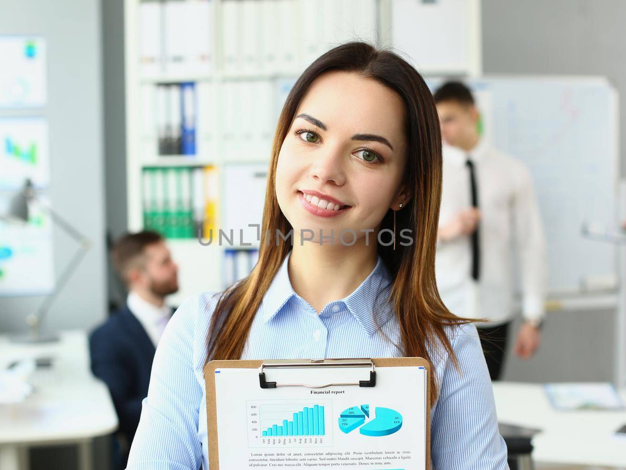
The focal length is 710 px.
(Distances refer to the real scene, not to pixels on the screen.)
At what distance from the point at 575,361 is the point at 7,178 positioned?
3545 millimetres

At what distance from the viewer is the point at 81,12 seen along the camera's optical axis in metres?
3.60

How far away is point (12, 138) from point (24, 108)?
16cm

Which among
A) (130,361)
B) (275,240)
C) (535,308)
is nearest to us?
(275,240)

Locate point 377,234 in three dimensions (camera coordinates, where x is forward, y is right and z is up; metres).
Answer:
(1.05, 0.10, 0.00)

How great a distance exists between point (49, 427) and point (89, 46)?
7.34 feet

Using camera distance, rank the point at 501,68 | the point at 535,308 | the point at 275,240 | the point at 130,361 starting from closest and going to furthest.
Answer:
the point at 275,240, the point at 130,361, the point at 535,308, the point at 501,68

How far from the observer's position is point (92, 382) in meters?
2.57

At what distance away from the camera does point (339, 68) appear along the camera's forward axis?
3.19ft

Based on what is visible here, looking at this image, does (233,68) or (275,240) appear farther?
(233,68)

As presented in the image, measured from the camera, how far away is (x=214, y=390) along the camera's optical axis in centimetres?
87

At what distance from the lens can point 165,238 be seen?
3.49 metres

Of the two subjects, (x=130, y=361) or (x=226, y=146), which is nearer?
(x=130, y=361)

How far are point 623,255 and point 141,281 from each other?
2566 mm

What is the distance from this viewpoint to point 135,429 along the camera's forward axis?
7.97 ft

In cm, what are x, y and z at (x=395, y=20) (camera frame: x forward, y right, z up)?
(350, 40, 106)

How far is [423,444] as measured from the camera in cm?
89

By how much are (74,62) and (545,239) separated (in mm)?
2539

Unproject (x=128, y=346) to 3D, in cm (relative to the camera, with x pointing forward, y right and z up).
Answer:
(255, -67, -40)

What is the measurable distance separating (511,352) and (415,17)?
2.11 metres

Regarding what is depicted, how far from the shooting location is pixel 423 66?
3521mm

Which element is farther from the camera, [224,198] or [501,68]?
[501,68]

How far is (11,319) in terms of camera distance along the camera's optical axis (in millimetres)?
3669
